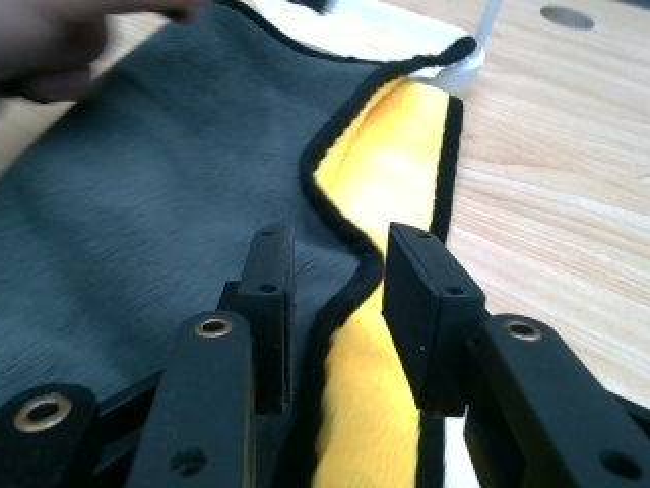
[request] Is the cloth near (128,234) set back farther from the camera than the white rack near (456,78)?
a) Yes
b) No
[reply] b
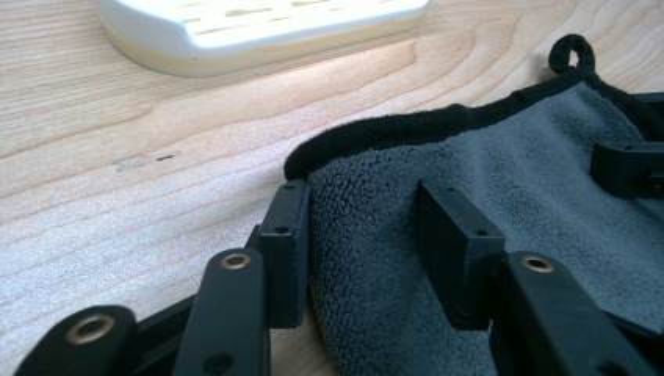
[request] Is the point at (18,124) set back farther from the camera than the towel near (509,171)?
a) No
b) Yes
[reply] a
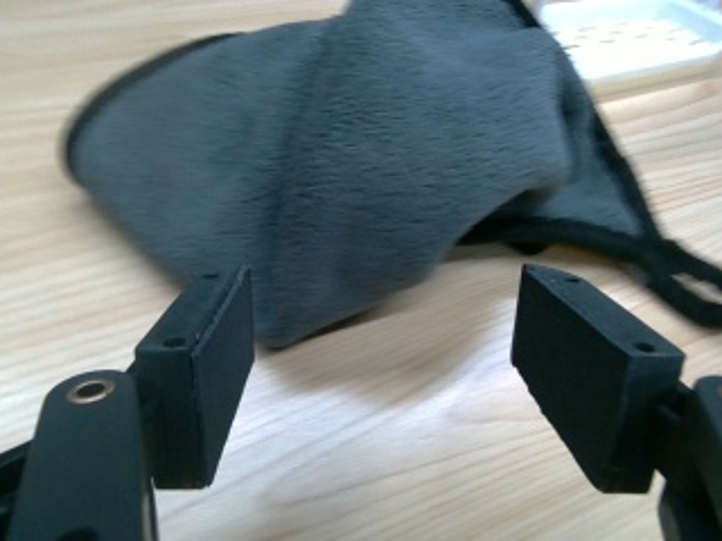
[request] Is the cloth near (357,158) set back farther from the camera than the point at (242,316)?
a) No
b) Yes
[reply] b
